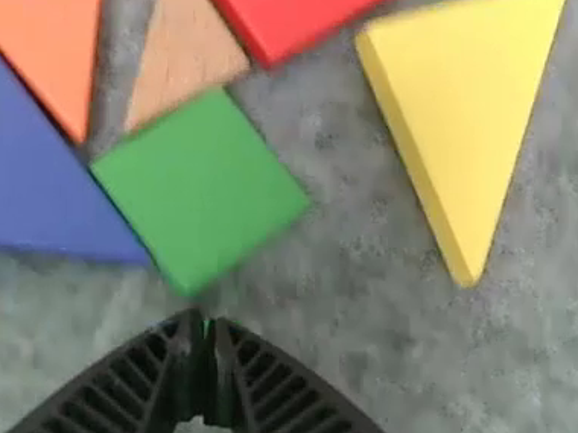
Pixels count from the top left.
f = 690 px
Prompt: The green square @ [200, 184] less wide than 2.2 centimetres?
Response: No

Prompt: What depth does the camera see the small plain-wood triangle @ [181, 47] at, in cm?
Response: 15.4 centimetres or so.

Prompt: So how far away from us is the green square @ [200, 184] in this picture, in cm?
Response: Roughly 14.8 centimetres from the viewpoint.

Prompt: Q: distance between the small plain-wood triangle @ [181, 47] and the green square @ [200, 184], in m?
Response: Roughly 0.032 metres in a straight line.

